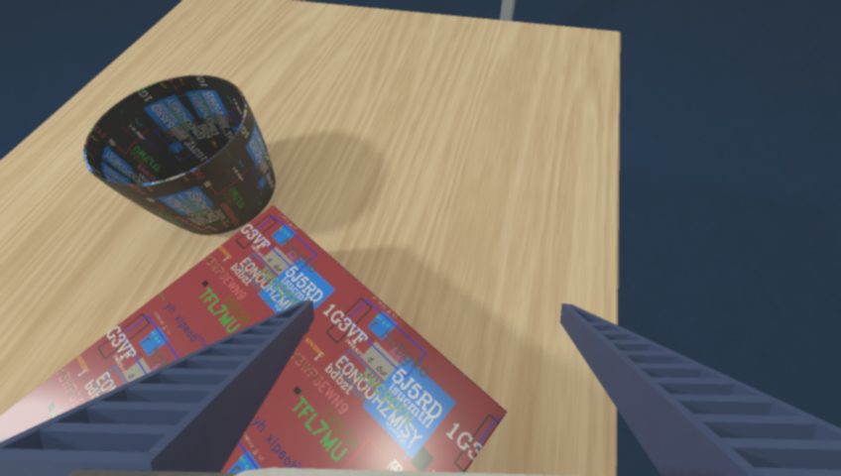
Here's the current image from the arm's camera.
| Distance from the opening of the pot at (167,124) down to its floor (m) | 0.068 m |
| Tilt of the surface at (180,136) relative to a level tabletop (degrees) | 81° |
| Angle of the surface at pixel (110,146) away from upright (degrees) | 4° |
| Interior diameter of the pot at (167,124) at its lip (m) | 0.099 m |
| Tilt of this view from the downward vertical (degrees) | 31° |
